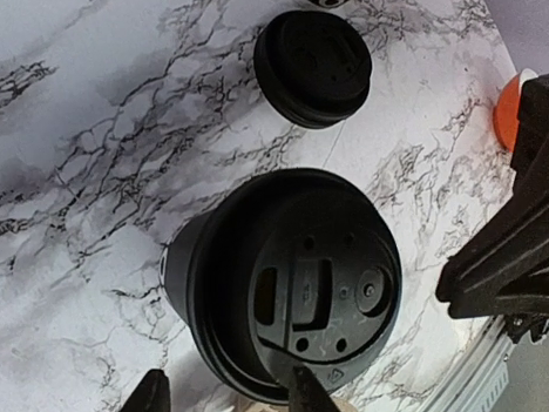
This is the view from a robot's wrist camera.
Q1. As seen from the camera, a string stretched from the gripper to the black lid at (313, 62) would run in which direction, left or right?
A1. right

Q2. To keep clear of the black lid, which way should the gripper head, right or left, from the camera's view?
A2. left

